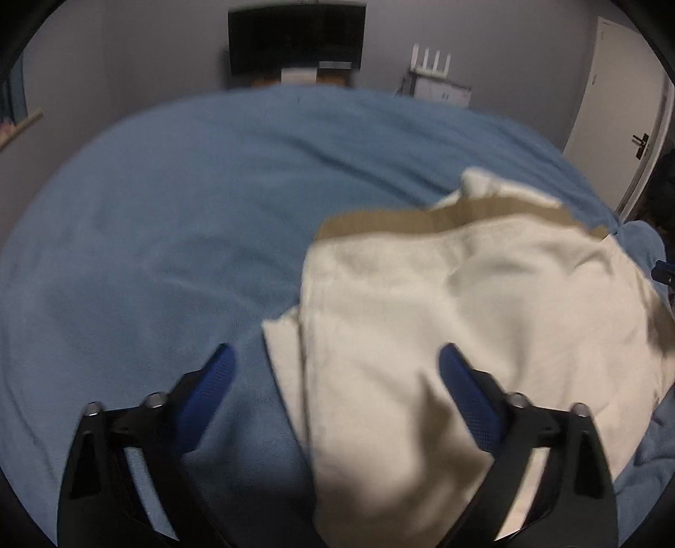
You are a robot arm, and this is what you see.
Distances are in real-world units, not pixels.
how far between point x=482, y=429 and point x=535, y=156 approximately 78.4 cm
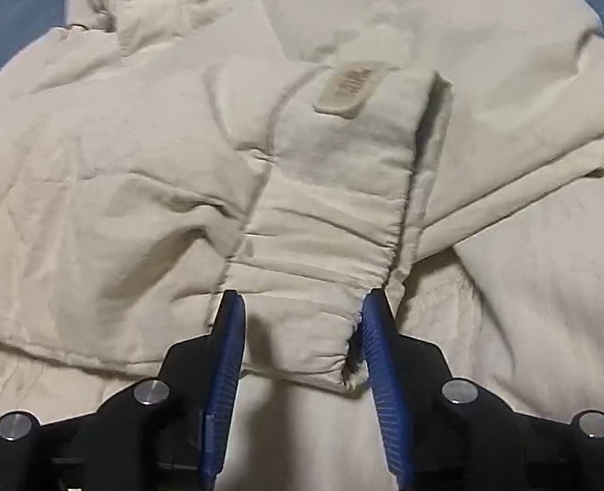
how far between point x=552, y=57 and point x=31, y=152 approximately 25.8 cm
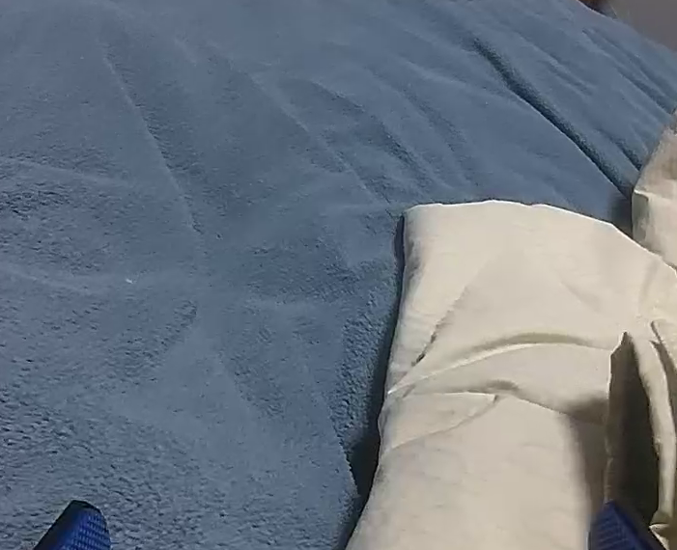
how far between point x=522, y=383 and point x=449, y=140 approximately 24.9 cm
